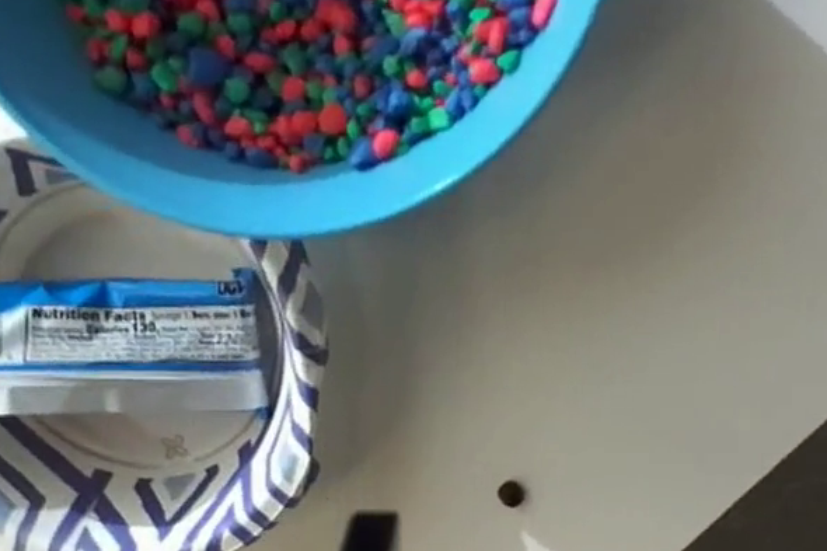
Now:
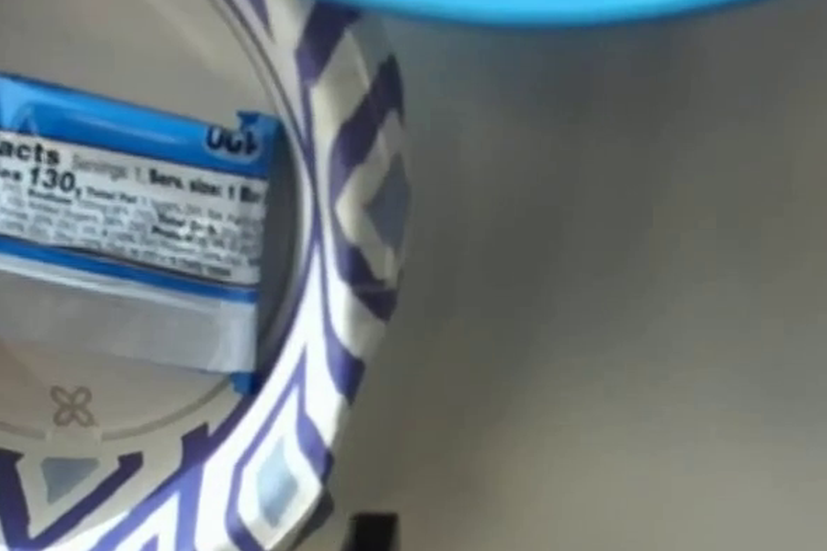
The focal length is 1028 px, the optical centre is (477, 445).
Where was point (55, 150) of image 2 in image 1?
[142, 312]
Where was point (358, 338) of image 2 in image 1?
[311, 377]
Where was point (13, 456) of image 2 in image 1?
[147, 480]
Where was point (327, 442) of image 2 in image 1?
[308, 433]
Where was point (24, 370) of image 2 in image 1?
[144, 431]
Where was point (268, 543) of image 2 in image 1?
[290, 492]
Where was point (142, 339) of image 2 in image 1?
[205, 400]
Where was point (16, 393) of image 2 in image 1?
[142, 446]
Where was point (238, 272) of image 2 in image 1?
[248, 355]
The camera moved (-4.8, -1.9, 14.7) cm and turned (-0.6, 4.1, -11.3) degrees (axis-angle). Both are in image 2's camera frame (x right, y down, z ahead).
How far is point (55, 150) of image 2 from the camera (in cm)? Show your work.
Match in image 1: (142, 312)
Lens distortion: small
Without the rotation = (142, 312) rotated by (0.6, -4.1, 11.3) degrees = (93, 225)
Parallax in y = 225 - 150 = 75 px
Pixels from centre = 225 - 445 = -220 px
Depth = (focal length · move down - pixels from centre · move ahead) / parallax = (1028 · (-1.9) - (-220) · 14.7) / 75 = (-1953.2 - (-3234)) / 75 = 1280.8 / 75 = 17.1 cm
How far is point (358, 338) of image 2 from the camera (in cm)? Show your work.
Match in image 1: (311, 377)
Lens distortion: small
Without the rotation = (311, 377) rotated by (0.6, -4.1, 11.3) degrees = (253, 326)
Parallax in x = 253 - 358 = -105 px
Pixels from centre = 253 - 477 = -224 px
Depth = (focal length · move right - pixels from centre · move ahead) / parallax = (1028 · (-4.8) - (-224) · 14.7) / (-105) = (-4934.4 - (-3292.8)) / (-105) = -1641.6 / (-105) = 15.6 cm
